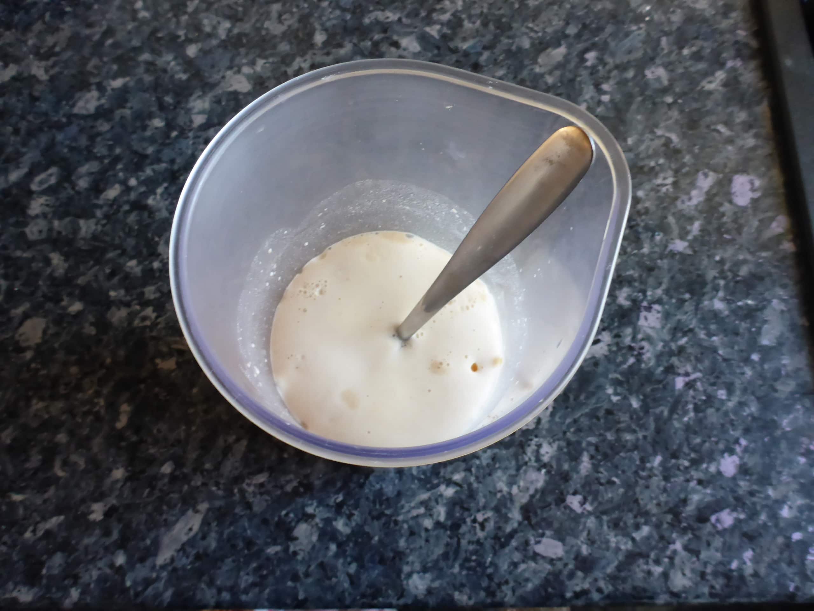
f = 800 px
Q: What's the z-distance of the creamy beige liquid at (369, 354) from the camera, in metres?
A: 0.255
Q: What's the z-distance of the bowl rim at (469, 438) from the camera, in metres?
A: 0.198
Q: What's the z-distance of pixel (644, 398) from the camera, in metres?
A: 0.246
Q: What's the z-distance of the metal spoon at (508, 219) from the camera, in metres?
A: 0.201
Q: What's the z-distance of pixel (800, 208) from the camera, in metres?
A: 0.267
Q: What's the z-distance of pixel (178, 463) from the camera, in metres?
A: 0.230
